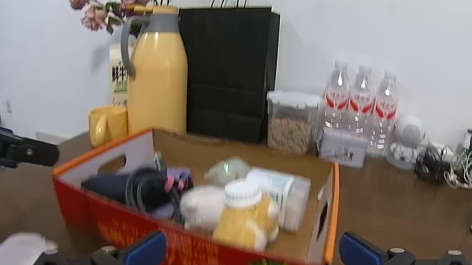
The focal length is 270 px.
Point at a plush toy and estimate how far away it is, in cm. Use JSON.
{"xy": [248, 221], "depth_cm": 25.8}
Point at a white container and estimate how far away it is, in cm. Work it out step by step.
Pixel: (293, 112)
Edges: (268, 117), (313, 124)
Size in pixels = √((313 − 268)² + (124 − 117)²) = 46 px
True size ≈ 10.1 cm
Depth = focal length × true size / size in pixels = 270 × 10.1 / 46 = 59.3 cm
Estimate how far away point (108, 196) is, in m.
0.264
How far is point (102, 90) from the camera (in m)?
0.836
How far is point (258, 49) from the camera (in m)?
0.544
